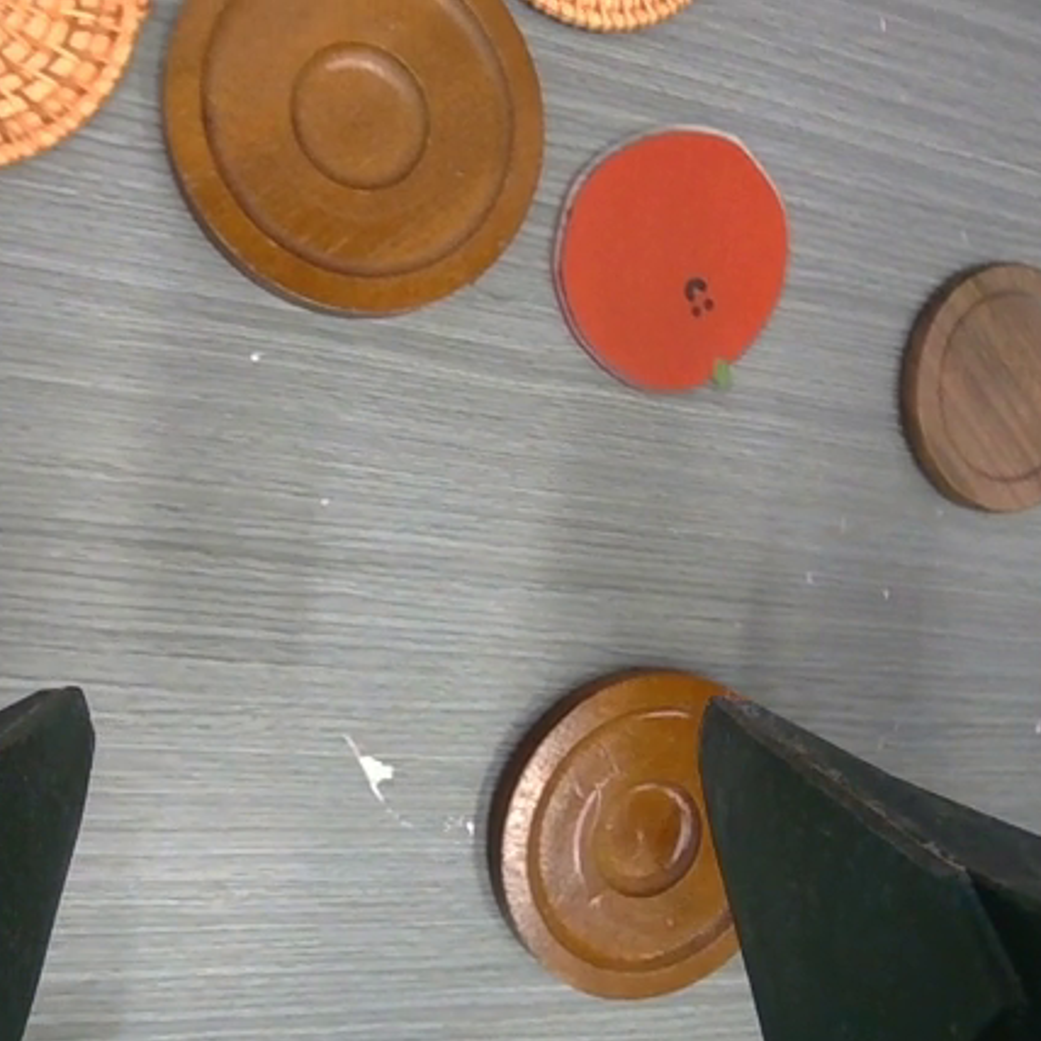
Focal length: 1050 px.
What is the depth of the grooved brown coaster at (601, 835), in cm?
35.3
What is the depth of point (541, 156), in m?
0.306
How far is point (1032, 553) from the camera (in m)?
0.397
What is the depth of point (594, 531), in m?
0.336
